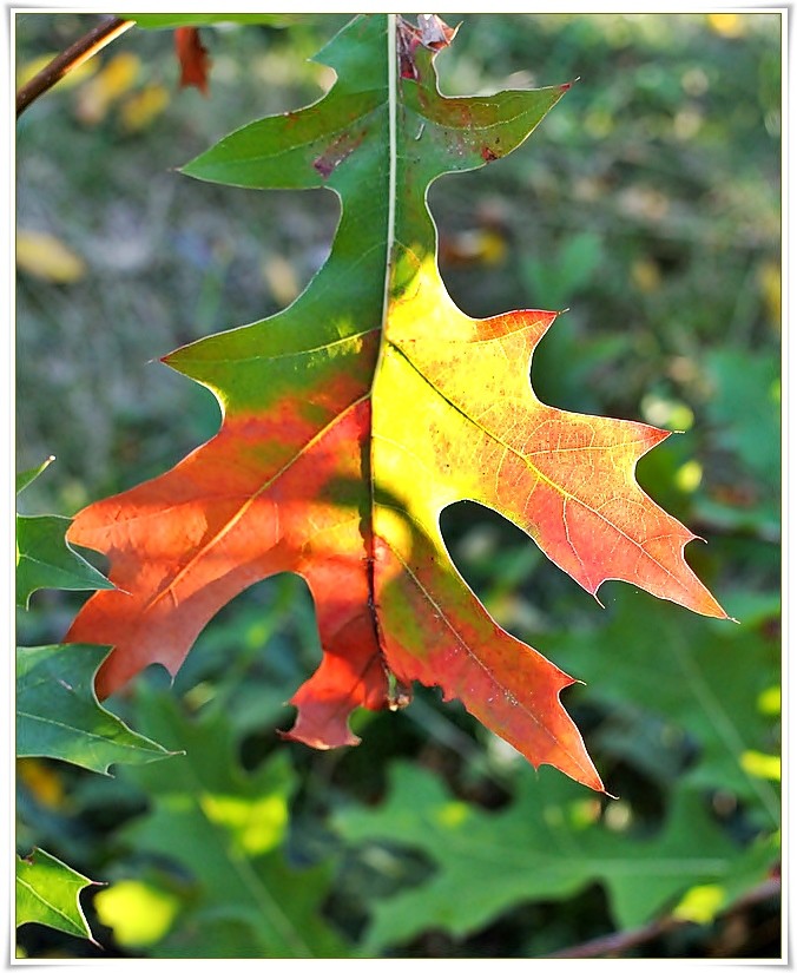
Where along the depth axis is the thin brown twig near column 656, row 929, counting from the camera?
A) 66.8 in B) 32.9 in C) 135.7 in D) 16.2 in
D

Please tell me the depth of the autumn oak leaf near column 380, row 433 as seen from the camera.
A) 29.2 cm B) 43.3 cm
A

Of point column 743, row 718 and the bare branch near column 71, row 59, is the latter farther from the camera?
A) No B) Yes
A

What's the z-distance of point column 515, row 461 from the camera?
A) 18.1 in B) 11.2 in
B

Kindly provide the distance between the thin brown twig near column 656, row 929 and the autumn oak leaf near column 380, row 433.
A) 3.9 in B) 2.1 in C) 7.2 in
C

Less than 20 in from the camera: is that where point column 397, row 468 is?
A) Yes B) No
A

